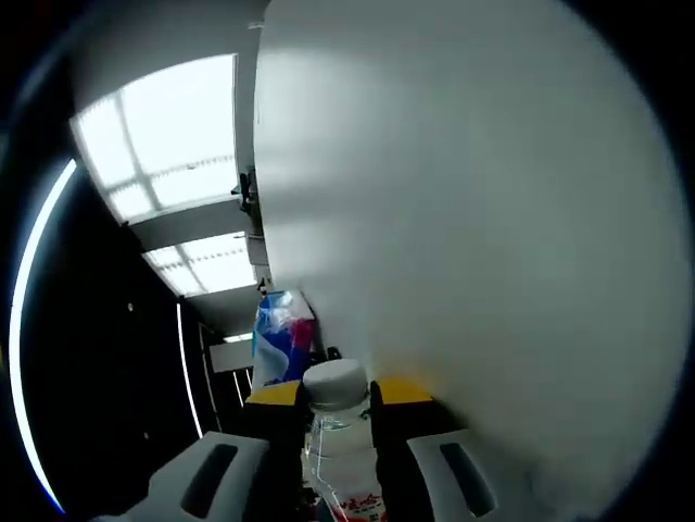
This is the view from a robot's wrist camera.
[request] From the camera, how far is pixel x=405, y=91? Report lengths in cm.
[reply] about 6.8 centimetres
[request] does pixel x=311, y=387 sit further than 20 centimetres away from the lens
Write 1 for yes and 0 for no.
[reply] 0
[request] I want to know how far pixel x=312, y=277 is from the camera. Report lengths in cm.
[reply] about 26.1 centimetres
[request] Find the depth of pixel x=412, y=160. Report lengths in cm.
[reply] about 7.8 centimetres
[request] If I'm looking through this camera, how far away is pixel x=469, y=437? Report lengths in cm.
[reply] about 5.5 centimetres
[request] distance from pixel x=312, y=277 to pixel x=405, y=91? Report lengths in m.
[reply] about 0.217 metres
